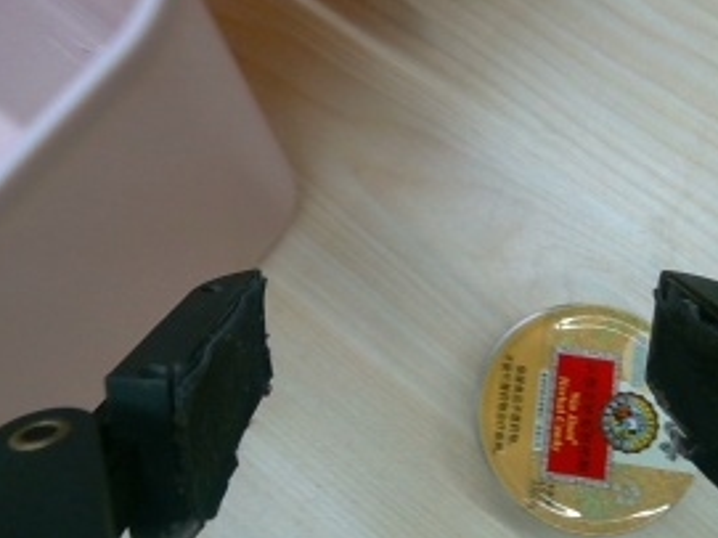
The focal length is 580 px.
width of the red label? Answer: Roughly 0.015 meters
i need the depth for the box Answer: Roughly 0.088 meters
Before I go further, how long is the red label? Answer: Roughly 0.036 meters
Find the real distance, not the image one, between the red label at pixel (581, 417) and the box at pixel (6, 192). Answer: Roughly 0.156 meters
